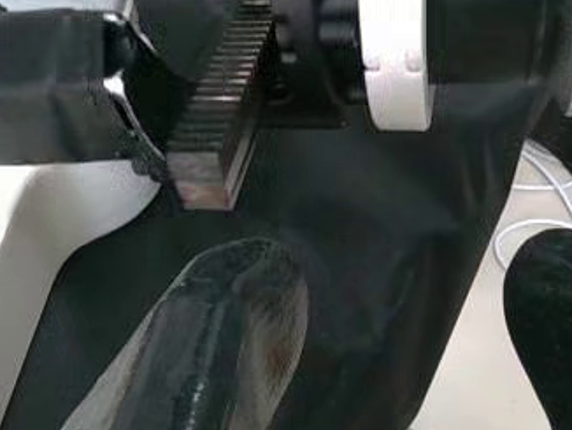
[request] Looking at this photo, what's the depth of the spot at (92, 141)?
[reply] 10.4 centimetres.
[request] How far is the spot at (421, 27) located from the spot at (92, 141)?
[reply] 5.0 centimetres.
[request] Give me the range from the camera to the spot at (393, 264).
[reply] 17.9 centimetres.
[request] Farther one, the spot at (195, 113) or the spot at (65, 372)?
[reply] The spot at (65, 372).
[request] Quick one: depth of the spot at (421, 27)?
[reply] 10.2 centimetres.
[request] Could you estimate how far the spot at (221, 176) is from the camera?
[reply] 10.2 centimetres.
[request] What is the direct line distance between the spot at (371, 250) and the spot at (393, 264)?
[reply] 0.7 centimetres.
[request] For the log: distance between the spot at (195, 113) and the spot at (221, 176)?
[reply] 1.1 centimetres.
